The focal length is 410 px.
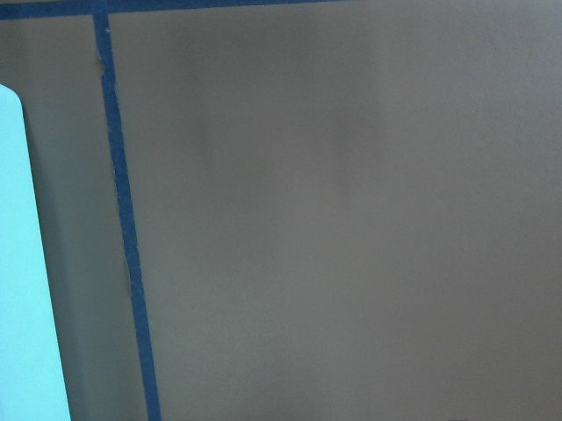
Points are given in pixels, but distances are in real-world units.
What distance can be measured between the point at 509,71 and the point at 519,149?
0.203ft

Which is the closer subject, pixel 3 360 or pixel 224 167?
pixel 3 360

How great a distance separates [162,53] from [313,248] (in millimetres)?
180

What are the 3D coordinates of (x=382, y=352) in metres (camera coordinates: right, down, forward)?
(0.082, 0.117, 0.332)

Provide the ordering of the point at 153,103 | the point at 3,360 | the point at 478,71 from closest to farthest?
the point at 3,360, the point at 153,103, the point at 478,71

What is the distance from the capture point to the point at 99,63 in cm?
28.3

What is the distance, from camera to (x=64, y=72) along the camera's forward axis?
281 millimetres

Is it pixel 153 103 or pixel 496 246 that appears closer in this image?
pixel 153 103

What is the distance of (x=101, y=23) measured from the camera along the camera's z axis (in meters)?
0.28

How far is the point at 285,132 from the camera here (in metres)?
0.30

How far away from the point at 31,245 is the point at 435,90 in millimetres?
308

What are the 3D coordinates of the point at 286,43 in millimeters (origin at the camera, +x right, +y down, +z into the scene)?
(3, -121, 296)

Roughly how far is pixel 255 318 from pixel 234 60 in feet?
0.64

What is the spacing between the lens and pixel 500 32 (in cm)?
31.2

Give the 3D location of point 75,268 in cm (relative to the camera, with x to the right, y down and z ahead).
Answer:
(-15.1, 4.4, 29.7)

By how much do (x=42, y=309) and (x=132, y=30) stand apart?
20.1cm

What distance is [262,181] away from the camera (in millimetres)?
306

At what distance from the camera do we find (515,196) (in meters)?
0.33

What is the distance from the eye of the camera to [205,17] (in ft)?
0.94

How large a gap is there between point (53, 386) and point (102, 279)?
7.6 cm

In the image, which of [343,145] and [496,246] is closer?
[343,145]

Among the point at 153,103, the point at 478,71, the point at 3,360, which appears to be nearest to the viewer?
the point at 3,360

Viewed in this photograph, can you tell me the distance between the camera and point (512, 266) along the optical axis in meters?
0.34
